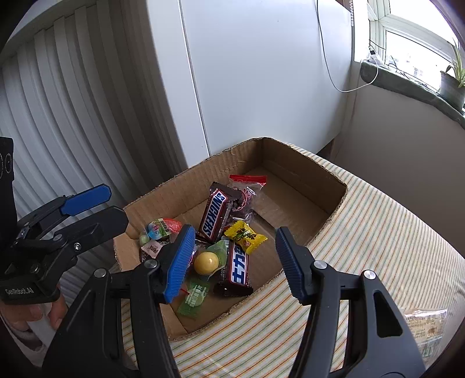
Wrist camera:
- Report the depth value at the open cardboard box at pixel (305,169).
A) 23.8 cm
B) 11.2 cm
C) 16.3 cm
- A)
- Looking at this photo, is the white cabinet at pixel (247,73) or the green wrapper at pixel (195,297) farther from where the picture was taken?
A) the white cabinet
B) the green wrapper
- A)
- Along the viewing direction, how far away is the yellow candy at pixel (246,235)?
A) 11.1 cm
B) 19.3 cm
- B)
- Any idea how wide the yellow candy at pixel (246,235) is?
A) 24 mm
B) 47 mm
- A)
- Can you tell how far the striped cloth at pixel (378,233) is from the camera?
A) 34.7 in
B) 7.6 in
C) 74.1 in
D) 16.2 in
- B)
